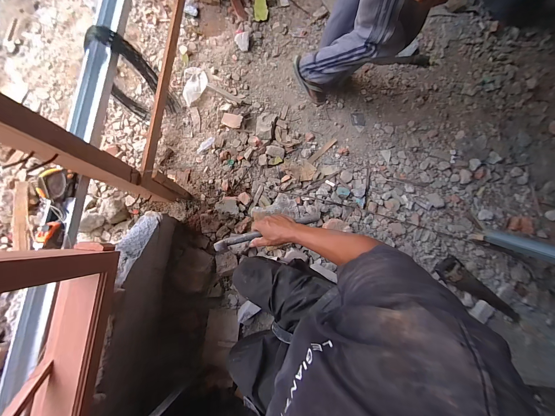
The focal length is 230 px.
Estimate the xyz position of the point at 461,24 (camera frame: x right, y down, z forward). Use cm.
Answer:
(115.0, -114.9, 146.2)

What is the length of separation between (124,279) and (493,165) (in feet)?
6.071

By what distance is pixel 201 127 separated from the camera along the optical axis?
1.242 m

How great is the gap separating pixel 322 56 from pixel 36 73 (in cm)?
149.4

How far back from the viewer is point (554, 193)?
1377 mm

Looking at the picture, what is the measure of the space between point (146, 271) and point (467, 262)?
1506mm

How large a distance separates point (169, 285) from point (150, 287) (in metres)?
0.133

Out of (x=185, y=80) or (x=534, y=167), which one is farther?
(x=534, y=167)

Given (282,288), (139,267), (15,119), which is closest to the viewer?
(15,119)

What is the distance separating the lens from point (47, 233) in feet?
1.910

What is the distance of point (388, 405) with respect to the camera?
0.604ft

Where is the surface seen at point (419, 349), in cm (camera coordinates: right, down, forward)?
(11.6, 11.6, 19.1)

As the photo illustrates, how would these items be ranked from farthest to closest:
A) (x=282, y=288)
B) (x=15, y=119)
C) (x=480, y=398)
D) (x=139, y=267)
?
(x=139, y=267) > (x=282, y=288) > (x=15, y=119) > (x=480, y=398)

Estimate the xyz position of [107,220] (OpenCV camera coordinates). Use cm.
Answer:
(-78.6, 5.6, 107.3)

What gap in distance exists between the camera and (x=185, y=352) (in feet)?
3.414

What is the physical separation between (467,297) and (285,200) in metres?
1.042

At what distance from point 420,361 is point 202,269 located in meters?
1.004

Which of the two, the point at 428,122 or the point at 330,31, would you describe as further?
the point at 428,122

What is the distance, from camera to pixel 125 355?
772mm

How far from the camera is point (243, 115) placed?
120.0 cm

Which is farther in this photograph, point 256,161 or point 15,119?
point 256,161

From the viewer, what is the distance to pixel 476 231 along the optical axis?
1228mm

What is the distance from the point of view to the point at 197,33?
129.9 cm
